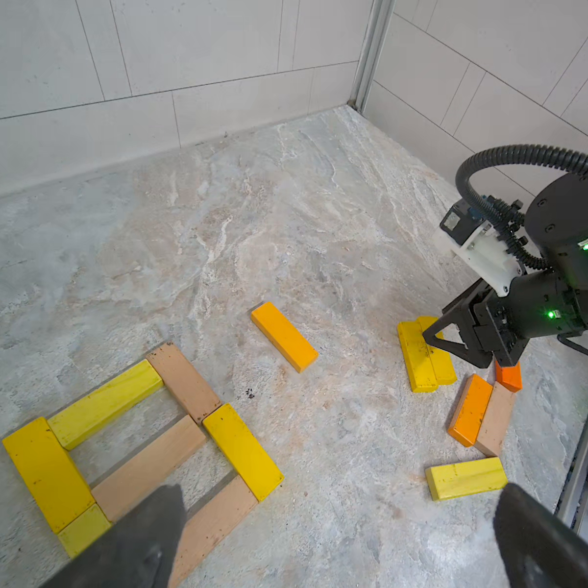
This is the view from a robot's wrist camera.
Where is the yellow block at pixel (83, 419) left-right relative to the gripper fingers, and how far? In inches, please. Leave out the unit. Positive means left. +8.9
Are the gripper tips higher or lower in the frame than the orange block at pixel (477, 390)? lower
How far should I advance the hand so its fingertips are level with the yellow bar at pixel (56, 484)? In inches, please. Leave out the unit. 4.4
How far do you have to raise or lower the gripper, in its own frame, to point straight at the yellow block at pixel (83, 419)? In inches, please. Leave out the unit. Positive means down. +4.9
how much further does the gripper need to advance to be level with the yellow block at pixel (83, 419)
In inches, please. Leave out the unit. 6.1
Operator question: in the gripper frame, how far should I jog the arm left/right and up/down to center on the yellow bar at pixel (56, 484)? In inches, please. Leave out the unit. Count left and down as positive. [+8.8, +5.8]
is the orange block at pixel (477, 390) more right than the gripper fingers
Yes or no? yes
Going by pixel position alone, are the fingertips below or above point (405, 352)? below
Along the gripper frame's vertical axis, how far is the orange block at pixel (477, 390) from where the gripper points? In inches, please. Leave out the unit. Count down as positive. +7.3
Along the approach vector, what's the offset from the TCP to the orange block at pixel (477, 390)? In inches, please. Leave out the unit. 10.2
